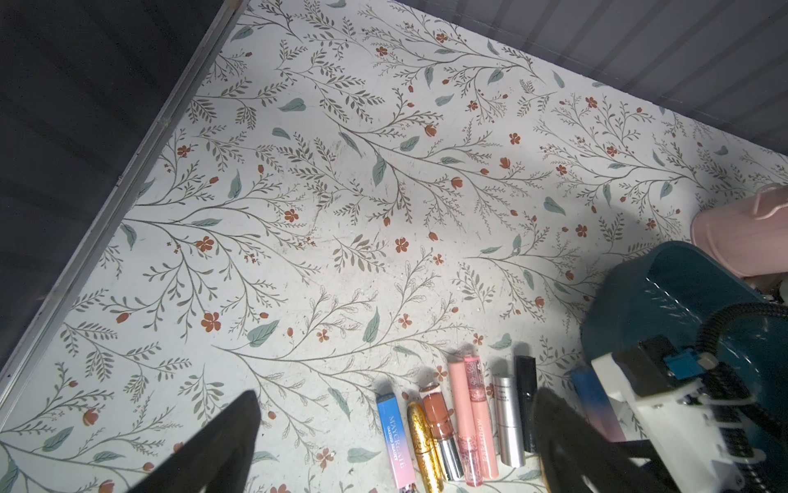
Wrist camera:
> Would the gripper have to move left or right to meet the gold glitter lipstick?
right
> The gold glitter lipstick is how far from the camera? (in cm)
25.7
